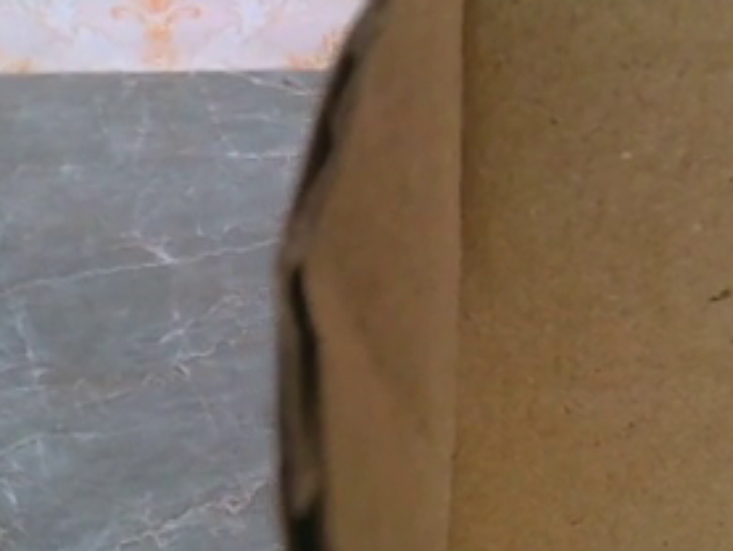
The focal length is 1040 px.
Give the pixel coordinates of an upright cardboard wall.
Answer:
[381,286]

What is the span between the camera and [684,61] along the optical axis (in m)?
0.085

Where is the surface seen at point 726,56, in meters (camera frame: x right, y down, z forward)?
(0.030, -0.018, 0.085)

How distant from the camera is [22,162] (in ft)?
1.144

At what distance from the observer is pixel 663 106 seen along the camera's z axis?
87 millimetres

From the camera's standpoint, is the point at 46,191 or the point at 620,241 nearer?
the point at 620,241

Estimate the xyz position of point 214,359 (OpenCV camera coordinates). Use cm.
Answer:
(-4.1, 2.3, 28.7)

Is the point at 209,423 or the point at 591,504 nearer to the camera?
the point at 591,504

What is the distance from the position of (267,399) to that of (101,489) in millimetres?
48

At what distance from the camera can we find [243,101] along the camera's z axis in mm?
377

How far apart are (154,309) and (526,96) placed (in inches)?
9.02

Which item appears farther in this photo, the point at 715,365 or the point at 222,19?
the point at 222,19

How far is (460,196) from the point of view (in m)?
0.087

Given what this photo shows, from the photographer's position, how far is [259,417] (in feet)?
0.895

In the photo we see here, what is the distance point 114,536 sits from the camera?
0.808 ft

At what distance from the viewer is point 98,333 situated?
29.3 centimetres

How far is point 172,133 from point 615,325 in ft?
0.943
